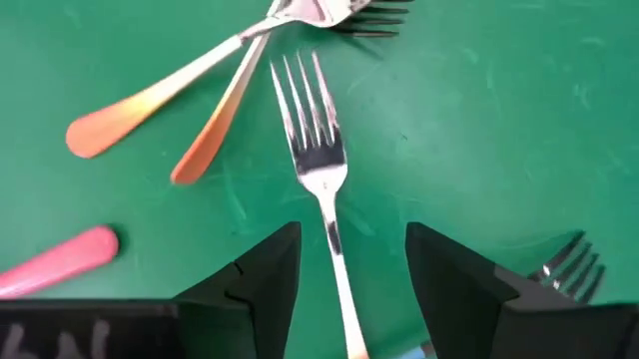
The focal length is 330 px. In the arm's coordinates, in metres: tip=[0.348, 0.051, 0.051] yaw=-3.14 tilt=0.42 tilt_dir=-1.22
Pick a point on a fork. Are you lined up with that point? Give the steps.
Fork: at (569, 273)
Where the gripper would land: (361, 222)
Error right in the picture ≈ 0.096 m
Error up in the picture ≈ -0.023 m
Picture right, in the arm's axes = (cos(yaw), sin(yaw)) = (cos(-3.14), sin(-3.14)) = (-1.000, -0.002)
Picture up, in the arm's axes = (-sin(yaw), cos(yaw)) = (0.002, -1.000)
Move = error right · picture right + error up · picture up = 0.096 · (-1.000, -0.002) + (-0.023) · (0.002, -1.000) = (-0.096, 0.023) m
New position = tip + move = (0.348, 0.051) + (-0.096, 0.023) = (0.252, 0.074) m
Length of the move = √((-0.096)² + 0.023²) = 0.099 m
Lined up (within 0.02 m)? 0.099 ≥ 0.02, so no
